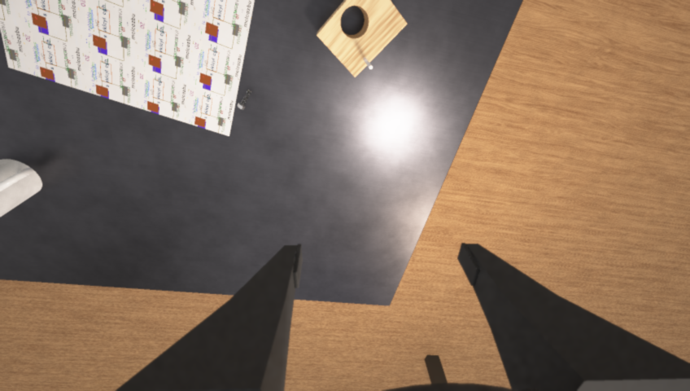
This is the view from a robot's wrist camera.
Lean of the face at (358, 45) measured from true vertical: 90°
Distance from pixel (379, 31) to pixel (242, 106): 22.6 cm
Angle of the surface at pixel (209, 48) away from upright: 90°
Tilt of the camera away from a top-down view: 34°
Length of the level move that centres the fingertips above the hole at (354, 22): 6.6 cm
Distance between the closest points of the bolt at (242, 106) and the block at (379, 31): 12.8 cm
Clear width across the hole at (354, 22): 3.5 cm
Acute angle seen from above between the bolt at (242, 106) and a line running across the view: 53°
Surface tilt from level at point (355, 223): 0°
